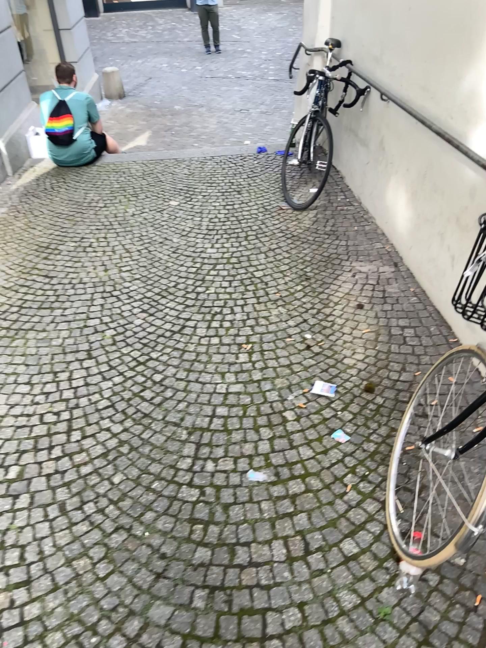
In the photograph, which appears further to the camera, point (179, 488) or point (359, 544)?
point (179, 488)

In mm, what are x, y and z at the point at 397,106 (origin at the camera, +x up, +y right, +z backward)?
(1207, 891, -3086)

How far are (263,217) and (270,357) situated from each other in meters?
1.64

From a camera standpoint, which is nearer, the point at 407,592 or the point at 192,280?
the point at 407,592

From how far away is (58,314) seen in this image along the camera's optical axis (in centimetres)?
294

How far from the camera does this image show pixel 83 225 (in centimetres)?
394

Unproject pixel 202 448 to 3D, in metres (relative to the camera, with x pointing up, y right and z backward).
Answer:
(-0.51, -0.15, -2.12)

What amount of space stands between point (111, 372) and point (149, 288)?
77 centimetres

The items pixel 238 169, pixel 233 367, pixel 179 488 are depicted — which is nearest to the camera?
pixel 179 488

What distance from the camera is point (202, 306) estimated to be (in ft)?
9.77

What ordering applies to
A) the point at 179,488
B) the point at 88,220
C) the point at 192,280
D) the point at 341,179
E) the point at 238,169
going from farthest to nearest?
the point at 238,169 → the point at 341,179 → the point at 88,220 → the point at 192,280 → the point at 179,488

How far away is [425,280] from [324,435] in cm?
117

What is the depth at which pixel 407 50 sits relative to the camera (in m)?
2.90

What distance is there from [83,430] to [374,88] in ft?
9.09

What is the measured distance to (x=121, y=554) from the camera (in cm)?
174

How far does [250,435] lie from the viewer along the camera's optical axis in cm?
216

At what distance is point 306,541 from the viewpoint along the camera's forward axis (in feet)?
5.74

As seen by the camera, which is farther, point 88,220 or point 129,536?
point 88,220

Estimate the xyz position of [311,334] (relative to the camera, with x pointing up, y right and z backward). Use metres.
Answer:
(-0.09, 0.35, -2.71)

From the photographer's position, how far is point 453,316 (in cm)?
249

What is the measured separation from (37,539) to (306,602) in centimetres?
91

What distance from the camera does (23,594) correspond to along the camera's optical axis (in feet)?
5.41

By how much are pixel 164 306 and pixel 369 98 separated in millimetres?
1995
